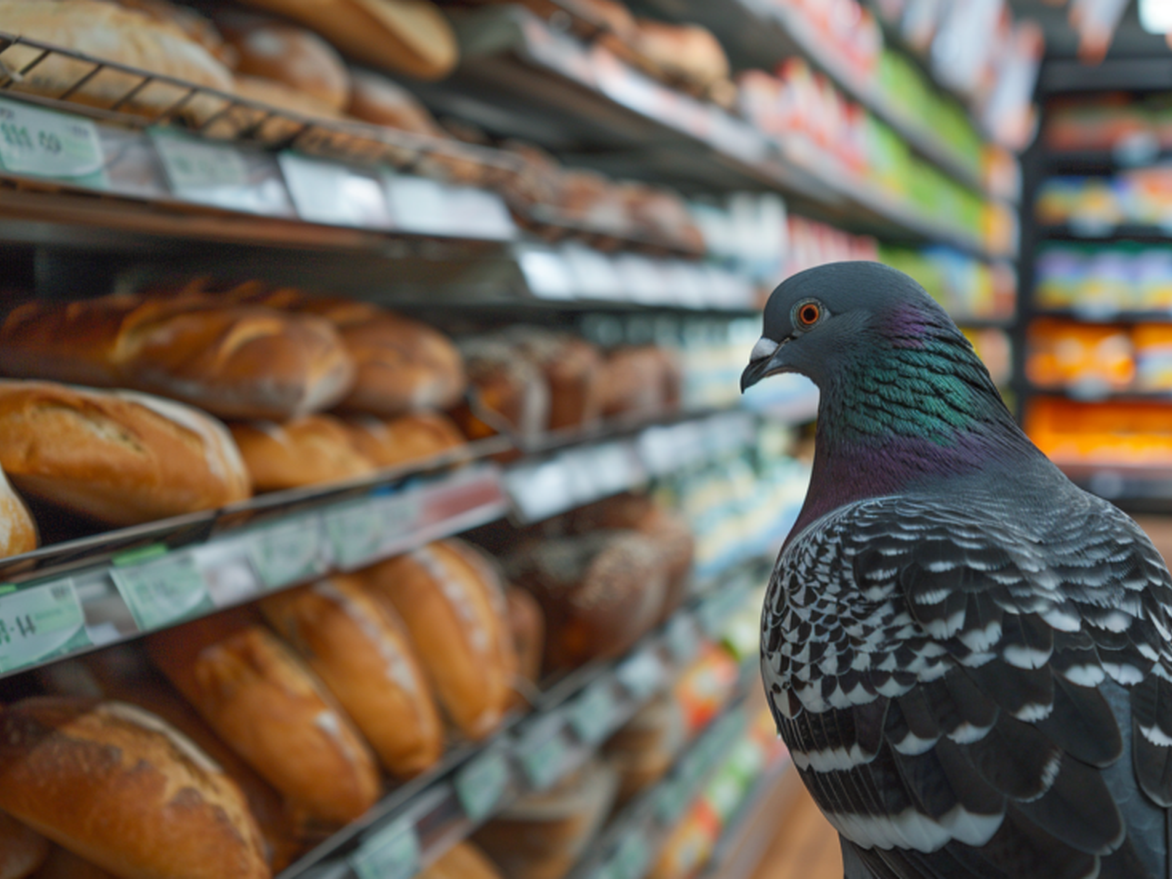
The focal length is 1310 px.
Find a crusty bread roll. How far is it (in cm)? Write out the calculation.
Location: (184, 353)
Edges: (2, 333), (351, 369)
Size in pixels = √((351 - 2)² + (369 - 333)²) = 351 px
Physical size ≈ 21.6 cm
Depth = focal length · physical size / size in pixels = 1310 · 21.6 / 351 = 80.6 cm
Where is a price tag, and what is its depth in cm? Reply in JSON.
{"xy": [42, 141], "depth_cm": 64.1}
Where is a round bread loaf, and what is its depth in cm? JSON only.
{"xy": [100, 449], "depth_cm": 70.2}
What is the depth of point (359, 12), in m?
0.973
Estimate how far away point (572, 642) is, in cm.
117.3
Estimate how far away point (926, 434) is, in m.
0.579
